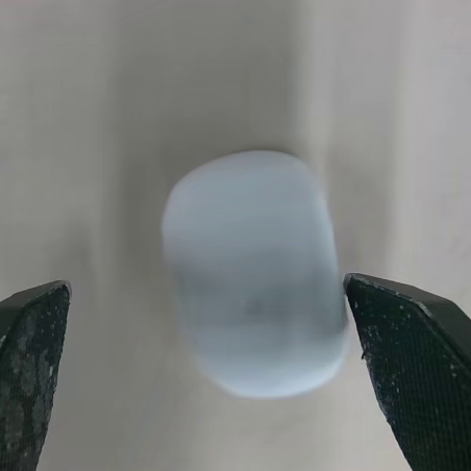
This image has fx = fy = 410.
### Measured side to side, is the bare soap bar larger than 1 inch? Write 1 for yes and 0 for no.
1

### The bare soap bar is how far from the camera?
about 4.1 inches

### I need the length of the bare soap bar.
about 2.5 inches

